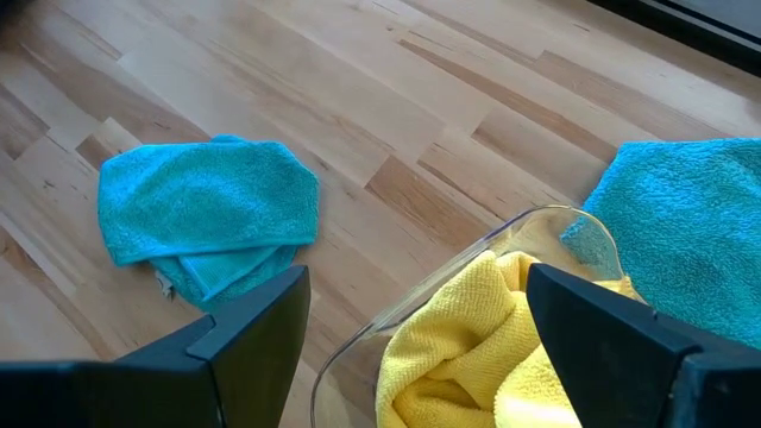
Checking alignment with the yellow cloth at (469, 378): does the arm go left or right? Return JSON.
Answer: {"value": "right"}
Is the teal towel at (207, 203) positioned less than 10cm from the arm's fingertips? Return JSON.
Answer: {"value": false}
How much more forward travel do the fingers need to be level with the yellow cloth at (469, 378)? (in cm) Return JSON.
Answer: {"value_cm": 5.0}
